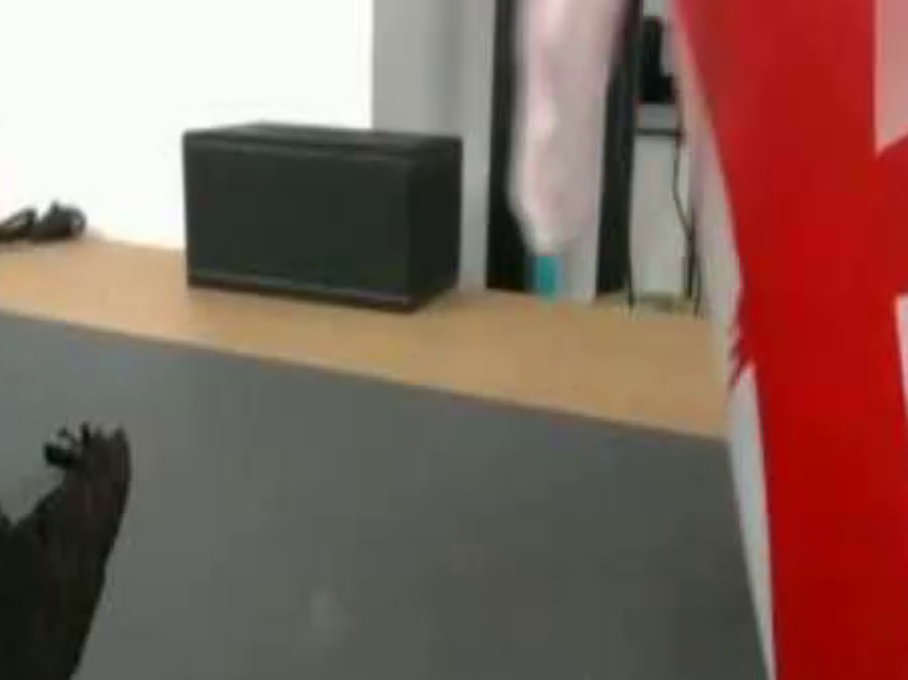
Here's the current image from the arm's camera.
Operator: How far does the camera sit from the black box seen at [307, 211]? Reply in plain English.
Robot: Relative to the camera, the black box seen at [307, 211] sits at a depth of 0.765 m.
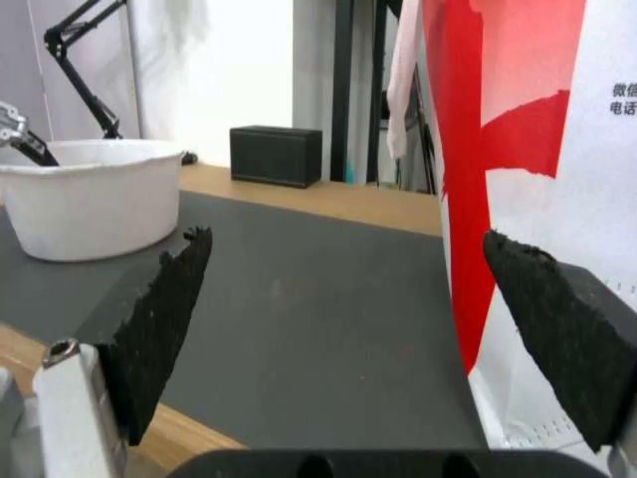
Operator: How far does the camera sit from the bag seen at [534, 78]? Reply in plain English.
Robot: Relative to the camera, the bag seen at [534, 78] sits at a depth of 0.167 m.
